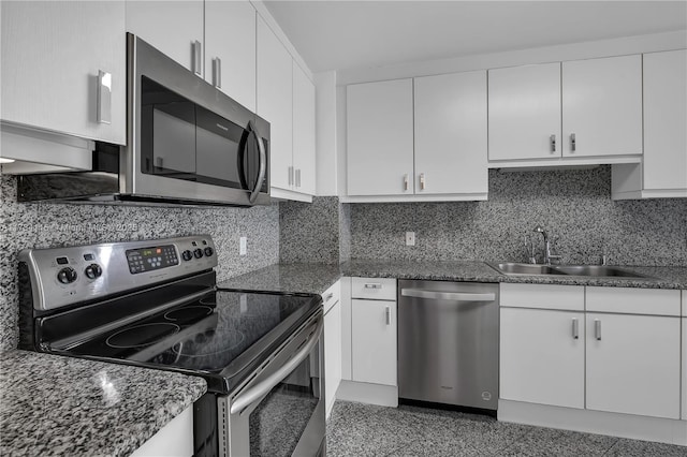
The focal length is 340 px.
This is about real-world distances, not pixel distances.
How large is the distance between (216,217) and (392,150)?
51.8 inches

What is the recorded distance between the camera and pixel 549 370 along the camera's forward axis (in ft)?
6.44

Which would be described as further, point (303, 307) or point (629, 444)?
point (629, 444)

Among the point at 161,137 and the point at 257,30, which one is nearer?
the point at 161,137

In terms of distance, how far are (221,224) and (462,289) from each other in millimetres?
1443

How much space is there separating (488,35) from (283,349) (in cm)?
211

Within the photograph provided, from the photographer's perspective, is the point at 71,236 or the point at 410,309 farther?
the point at 410,309

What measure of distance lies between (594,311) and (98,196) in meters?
2.31

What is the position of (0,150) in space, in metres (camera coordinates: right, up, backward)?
(-0.63, 0.14, -0.63)

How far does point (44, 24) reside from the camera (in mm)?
655

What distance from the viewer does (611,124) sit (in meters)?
2.12

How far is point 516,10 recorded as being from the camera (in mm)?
1780

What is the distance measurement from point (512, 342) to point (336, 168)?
1617 mm

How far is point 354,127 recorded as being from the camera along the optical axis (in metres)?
2.52

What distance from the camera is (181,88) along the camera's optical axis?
3.16ft

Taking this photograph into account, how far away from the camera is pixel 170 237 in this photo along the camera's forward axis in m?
1.40

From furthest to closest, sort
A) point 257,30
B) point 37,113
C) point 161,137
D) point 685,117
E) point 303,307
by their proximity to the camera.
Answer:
point 685,117
point 257,30
point 303,307
point 161,137
point 37,113

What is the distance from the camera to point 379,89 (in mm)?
2475

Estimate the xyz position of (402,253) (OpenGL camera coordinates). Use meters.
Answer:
(0.47, -0.20, -2.73)

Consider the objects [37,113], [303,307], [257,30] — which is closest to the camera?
[37,113]

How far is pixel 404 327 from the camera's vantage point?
2156 millimetres

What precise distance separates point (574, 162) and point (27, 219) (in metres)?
2.68

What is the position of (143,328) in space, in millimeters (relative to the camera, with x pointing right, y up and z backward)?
(-623, -313, -1065)
